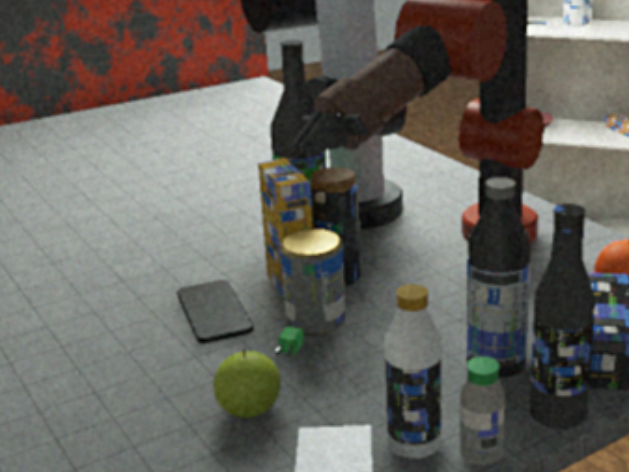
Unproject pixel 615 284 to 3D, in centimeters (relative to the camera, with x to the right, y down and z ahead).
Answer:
(34.8, 5.7, 106.6)

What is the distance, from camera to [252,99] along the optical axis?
208.1cm

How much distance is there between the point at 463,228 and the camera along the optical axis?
135.8 centimetres

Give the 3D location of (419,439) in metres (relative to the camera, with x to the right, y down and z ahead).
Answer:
(0.102, 0.197, 0.914)

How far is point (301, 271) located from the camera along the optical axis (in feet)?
3.645

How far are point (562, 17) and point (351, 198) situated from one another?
1.742 m

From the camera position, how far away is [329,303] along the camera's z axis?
1132mm

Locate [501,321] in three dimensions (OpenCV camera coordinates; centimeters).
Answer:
(20.2, 9.3, 100.8)

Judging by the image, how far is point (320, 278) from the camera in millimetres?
1114

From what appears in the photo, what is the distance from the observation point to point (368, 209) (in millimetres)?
1407

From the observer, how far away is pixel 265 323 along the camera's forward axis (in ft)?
3.879

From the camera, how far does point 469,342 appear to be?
1.046 m

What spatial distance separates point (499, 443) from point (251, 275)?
0.504 meters

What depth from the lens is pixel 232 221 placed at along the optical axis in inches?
58.22
